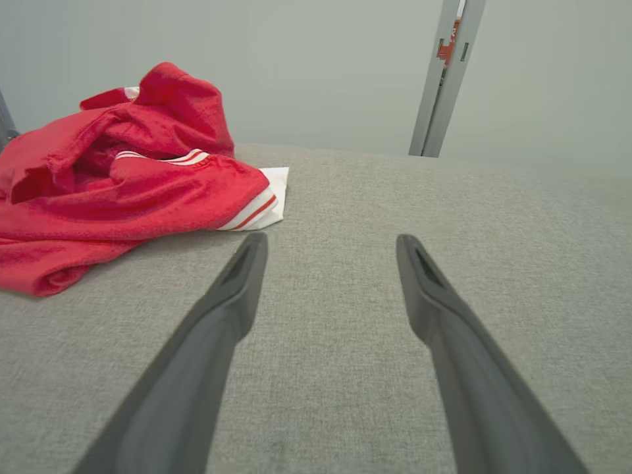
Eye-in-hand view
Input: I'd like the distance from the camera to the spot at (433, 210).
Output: 32.5 cm
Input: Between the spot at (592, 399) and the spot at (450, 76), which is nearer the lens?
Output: The spot at (592, 399)
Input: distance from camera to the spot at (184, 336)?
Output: 7.0 cm
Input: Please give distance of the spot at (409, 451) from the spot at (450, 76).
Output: 72.0 cm
